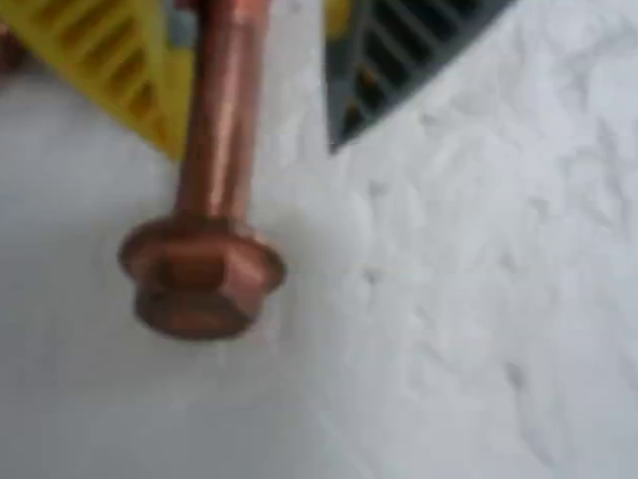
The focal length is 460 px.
the point at (394, 368) camera distance: 14.5 cm
the point at (404, 418) range from camera: 15.1 cm
distance the point at (404, 418) to the point at (403, 168): 8.2 cm
the point at (463, 442)-the point at (403, 168) closer to camera: the point at (403, 168)
depth at the point at (357, 403): 14.9 cm
